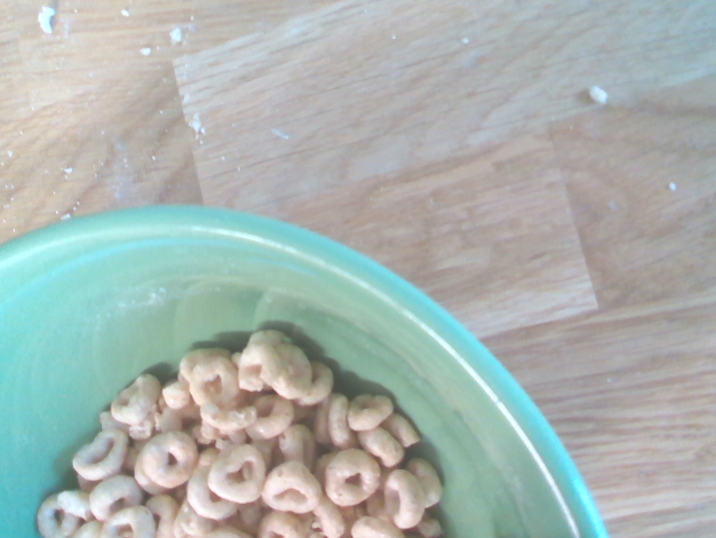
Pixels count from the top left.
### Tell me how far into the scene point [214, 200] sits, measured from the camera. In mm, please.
Roughly 189mm

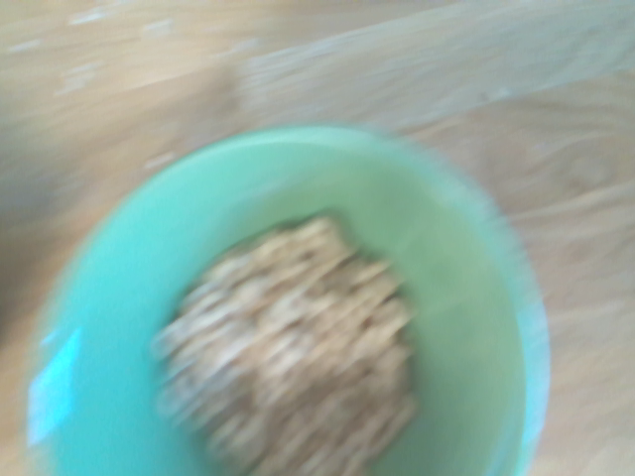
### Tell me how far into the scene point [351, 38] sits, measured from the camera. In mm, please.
Roughly 277mm

